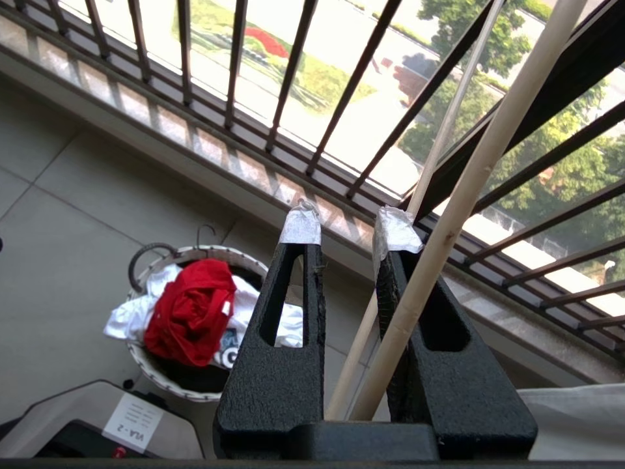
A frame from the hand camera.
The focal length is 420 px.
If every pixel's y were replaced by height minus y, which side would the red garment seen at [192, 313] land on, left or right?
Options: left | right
left

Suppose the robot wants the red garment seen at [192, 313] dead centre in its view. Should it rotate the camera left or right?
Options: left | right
left

